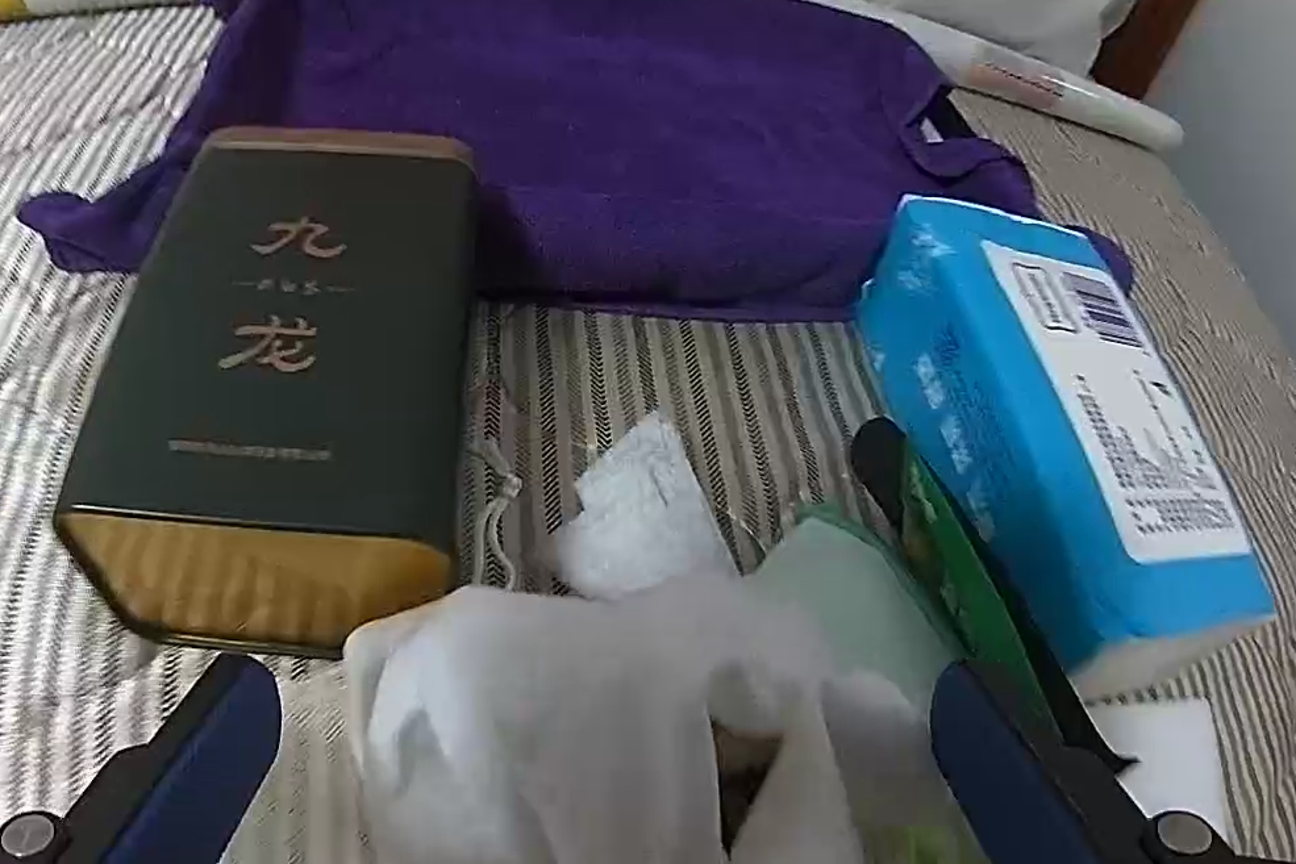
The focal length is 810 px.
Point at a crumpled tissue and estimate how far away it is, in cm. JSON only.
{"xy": [642, 509], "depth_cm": 20.4}
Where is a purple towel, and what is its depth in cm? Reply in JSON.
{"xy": [609, 115], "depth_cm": 32.6}
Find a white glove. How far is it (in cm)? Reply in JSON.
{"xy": [609, 759], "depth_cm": 10.5}
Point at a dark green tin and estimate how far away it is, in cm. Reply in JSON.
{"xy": [287, 378], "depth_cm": 14.6}
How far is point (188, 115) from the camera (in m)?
0.229
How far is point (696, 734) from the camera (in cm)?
10.4
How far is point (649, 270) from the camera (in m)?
0.247
